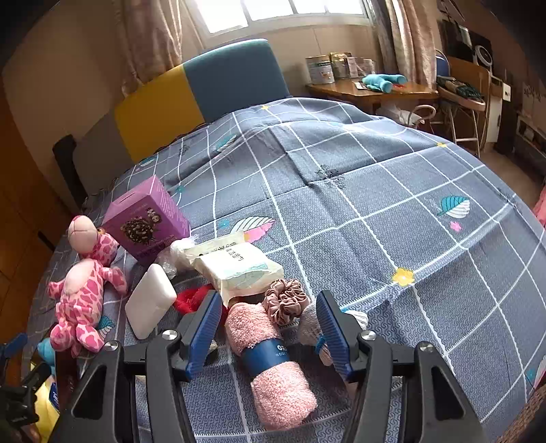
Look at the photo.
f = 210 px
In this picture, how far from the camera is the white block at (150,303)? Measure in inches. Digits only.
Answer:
9
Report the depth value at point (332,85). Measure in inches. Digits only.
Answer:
31
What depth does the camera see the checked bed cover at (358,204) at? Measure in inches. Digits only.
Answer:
11
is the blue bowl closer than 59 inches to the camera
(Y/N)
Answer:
not found
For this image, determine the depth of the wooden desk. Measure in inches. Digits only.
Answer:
28
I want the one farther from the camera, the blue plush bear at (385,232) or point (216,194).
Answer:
can't see any blue plush bear
